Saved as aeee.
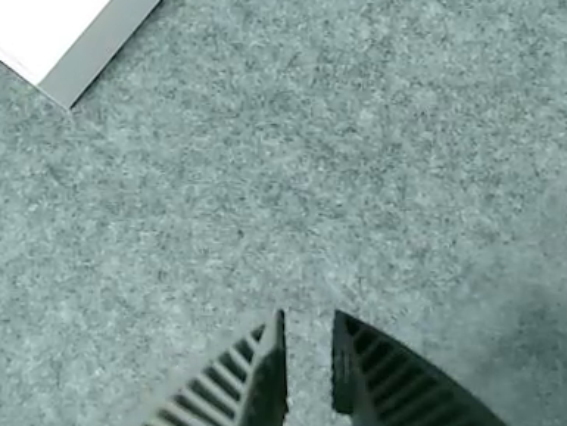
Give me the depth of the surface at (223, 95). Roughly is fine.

0.25 metres.

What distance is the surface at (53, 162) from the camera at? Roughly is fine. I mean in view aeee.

0.25 metres.

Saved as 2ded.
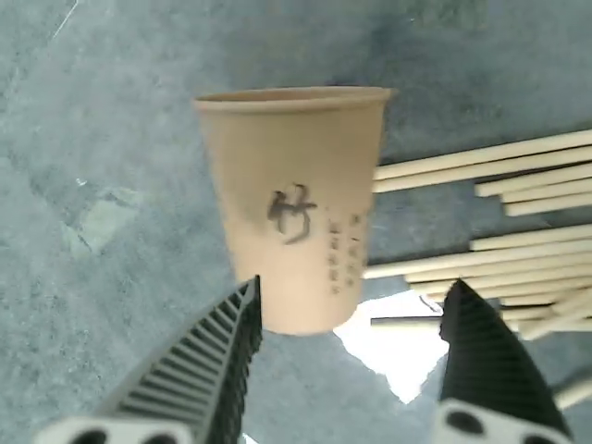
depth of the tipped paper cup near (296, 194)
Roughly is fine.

0.13 metres.

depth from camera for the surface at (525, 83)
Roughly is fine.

0.17 metres.

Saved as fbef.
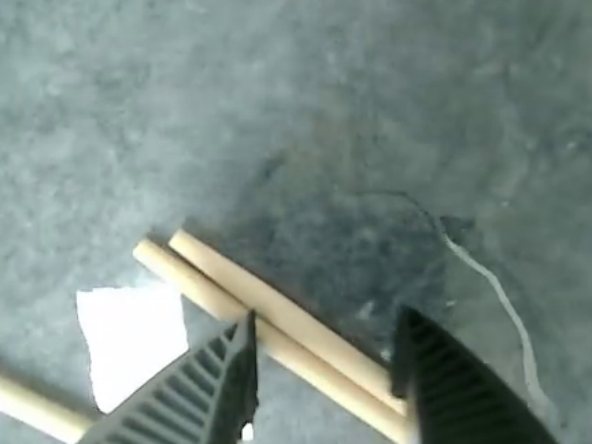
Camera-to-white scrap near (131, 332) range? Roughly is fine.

0.13 metres.

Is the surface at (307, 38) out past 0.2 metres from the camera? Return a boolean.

False

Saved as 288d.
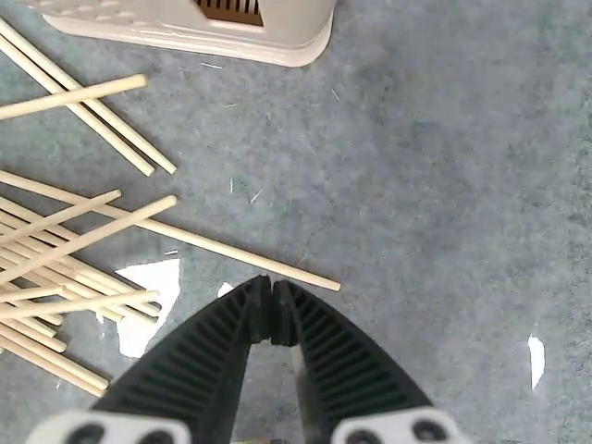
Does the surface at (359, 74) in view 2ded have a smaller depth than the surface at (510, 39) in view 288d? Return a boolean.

True

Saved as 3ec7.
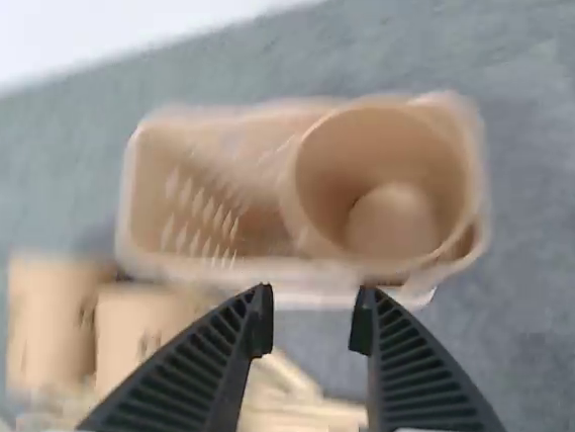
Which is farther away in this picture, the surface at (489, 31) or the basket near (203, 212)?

The surface at (489, 31).

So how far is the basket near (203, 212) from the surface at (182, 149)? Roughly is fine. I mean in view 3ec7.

0.05 metres.

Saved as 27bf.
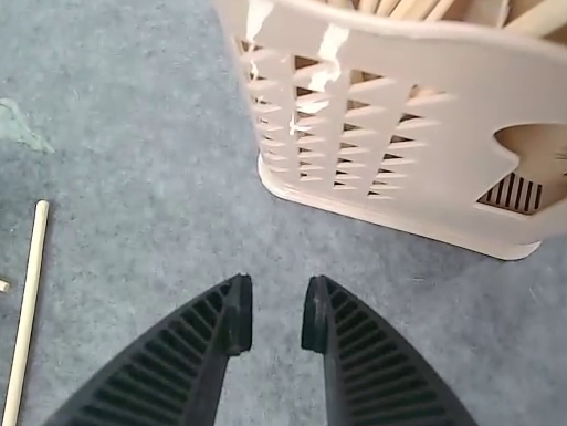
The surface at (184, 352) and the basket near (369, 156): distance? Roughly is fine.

0.10 metres.

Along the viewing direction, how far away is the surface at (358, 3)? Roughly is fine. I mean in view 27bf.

0.14 metres.

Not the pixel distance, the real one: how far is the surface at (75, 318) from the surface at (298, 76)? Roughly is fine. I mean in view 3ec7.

0.25 metres.

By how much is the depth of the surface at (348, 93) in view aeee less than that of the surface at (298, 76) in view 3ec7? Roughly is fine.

0.15 metres.

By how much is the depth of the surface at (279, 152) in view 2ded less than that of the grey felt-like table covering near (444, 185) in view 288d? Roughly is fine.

0.10 metres.

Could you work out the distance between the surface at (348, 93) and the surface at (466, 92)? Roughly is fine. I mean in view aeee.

0.04 metres.

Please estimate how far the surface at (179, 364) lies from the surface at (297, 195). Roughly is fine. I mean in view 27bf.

0.16 metres.

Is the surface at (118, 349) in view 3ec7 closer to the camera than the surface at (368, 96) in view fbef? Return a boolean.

False

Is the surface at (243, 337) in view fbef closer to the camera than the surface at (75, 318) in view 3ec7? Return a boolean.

True

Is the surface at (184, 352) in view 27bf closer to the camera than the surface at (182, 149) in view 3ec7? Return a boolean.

True

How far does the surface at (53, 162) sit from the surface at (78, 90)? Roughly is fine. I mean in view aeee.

0.03 metres.

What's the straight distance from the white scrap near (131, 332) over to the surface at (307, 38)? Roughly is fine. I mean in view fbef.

0.07 metres.

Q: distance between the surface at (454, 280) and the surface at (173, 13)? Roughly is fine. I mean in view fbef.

0.07 metres.

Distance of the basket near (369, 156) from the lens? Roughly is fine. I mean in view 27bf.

0.17 metres.

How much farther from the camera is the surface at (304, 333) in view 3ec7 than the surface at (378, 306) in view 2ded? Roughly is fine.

0.11 metres.

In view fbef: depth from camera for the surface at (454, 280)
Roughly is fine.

0.12 metres.

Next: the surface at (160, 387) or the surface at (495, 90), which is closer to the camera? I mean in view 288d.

The surface at (160, 387).

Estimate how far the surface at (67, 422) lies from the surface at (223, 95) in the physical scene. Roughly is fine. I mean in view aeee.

0.12 metres.

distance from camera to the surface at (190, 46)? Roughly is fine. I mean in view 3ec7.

0.42 metres.

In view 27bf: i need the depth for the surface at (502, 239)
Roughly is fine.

0.22 metres.

